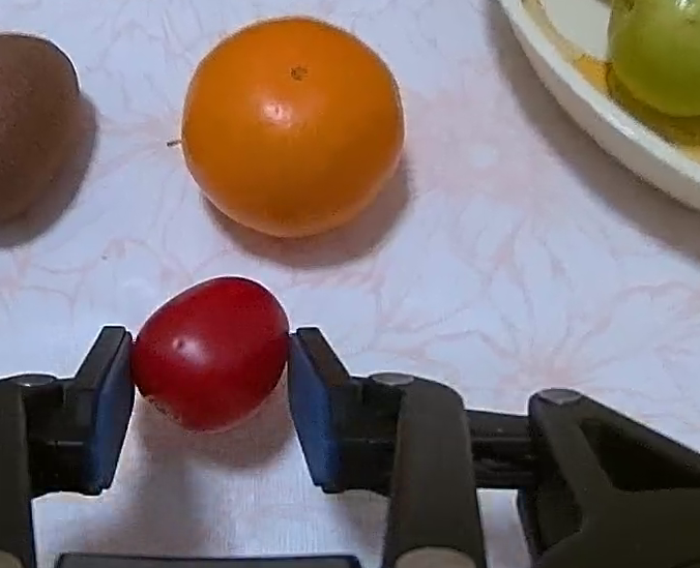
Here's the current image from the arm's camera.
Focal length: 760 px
**How far apart, point to point, are the spot at (x=692, y=112) and the spot at (x=477, y=158)?
1: 4.9 inches 2: 1.6 inches 3: 2.8 inches**
3

**what is distance of the spot at (x=643, y=282) to the camera
1: 8.5 inches 2: 5.2 inches**
1

**Q: distance between the spot at (x=643, y=282) and the spot at (x=566, y=465)?
1: 5.9 inches 2: 4.2 inches**
1

**Guess how far the spot at (x=5, y=53) is from the lens.
1: 7.6 inches 2: 3.8 inches**
1

**what depth is the spot at (x=289, y=61) at
1: 7.2 inches 2: 12.7 inches**
1

**Which is nearer to us in this shot, the spot at (x=671, y=178) or the spot at (x=477, y=158)?
1: the spot at (x=477, y=158) 2: the spot at (x=671, y=178)**
2

**Tell me if the spot at (x=692, y=112) is farther away than the spot at (x=566, y=465).
1: Yes 2: No**
1

